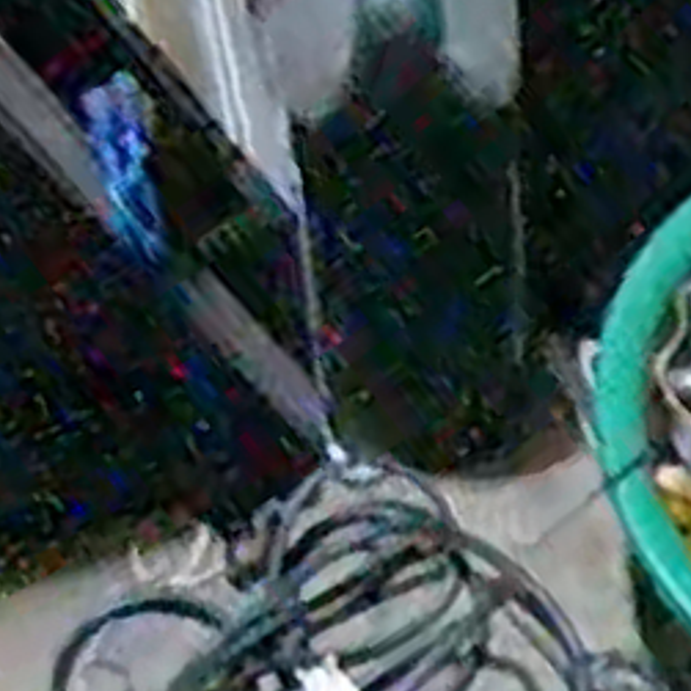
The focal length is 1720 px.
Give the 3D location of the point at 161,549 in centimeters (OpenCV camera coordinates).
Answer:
(-9.9, 10.9, 93.2)

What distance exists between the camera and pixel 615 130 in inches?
36.82

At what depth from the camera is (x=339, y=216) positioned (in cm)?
92.9

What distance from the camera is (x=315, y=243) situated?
93.9 cm

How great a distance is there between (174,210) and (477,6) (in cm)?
18.7

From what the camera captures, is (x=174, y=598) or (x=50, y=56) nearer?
(x=50, y=56)

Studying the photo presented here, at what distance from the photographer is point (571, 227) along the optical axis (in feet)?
3.160

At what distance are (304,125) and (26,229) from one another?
15.4cm

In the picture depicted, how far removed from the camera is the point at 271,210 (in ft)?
2.982

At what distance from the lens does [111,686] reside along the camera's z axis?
2.941 feet

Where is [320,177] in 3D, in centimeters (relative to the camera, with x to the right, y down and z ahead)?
(-1.3, -8.9, 90.5)

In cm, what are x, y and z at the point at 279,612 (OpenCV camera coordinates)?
(-3.4, 13.6, 89.3)

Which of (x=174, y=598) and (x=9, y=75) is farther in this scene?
(x=174, y=598)

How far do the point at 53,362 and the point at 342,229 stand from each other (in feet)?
0.592

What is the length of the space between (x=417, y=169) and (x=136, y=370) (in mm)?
199

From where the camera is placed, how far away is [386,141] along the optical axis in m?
0.898

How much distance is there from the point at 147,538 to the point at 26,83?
0.271m

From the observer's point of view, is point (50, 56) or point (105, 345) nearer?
point (50, 56)

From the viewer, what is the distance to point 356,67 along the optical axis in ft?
2.800

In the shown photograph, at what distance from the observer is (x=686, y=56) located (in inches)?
36.35

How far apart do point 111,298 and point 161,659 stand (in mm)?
194
